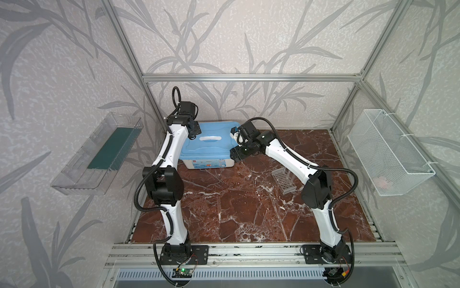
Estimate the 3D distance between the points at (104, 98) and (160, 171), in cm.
46.7
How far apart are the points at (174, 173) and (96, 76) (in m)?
0.55
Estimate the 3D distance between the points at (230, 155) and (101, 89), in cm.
59.9
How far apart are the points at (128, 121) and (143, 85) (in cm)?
22.6
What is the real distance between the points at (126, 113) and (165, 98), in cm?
26.4
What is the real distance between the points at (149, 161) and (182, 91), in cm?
47.0
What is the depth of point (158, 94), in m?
1.06
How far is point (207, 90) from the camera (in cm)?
105.2
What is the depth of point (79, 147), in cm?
62.1
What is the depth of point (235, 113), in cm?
118.9
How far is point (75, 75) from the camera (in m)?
0.60
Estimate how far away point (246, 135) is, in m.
0.71
